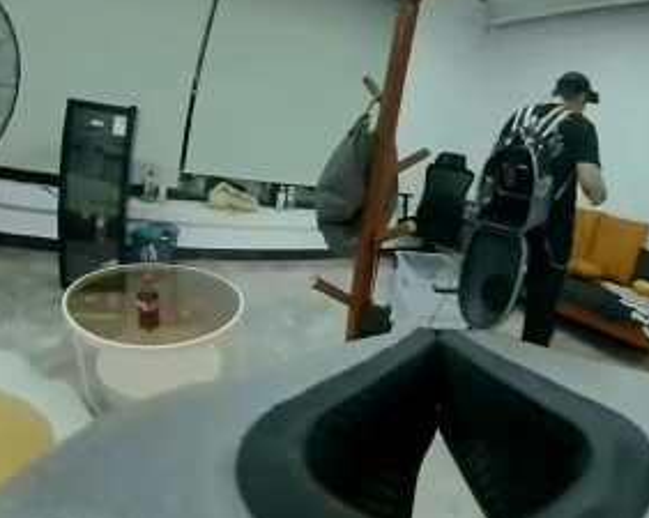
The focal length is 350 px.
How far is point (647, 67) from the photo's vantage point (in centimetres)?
161.4

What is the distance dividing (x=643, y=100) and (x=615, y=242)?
3.904ft

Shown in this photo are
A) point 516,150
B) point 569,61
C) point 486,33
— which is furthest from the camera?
point 486,33

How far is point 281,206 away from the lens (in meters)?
3.165

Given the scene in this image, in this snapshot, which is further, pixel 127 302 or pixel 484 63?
pixel 484 63

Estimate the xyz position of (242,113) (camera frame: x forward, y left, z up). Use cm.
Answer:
(275.8, 71.6, 114.4)

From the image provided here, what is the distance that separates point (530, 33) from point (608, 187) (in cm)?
184.9

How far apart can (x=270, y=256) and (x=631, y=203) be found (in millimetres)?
3010

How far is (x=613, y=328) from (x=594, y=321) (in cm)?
13.9

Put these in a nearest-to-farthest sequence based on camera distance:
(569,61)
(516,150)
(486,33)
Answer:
(516,150), (569,61), (486,33)

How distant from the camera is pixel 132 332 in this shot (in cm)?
108.3

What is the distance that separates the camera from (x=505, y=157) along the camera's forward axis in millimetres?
1284

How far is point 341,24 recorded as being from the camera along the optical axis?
8.883 ft

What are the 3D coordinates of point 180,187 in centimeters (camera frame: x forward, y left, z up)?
(283.7, 117.6, 52.6)

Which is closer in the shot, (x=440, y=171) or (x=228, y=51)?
(x=228, y=51)

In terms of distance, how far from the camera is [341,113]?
305.9cm

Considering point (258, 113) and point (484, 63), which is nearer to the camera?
point (258, 113)

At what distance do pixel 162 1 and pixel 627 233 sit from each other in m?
3.978

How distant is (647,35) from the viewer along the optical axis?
153.9 centimetres

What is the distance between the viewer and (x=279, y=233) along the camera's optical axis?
307.5 cm

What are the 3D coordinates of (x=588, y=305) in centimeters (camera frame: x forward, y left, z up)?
(187.8, -165.1, -40.1)

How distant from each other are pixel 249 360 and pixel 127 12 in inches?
99.06

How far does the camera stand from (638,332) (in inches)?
60.74
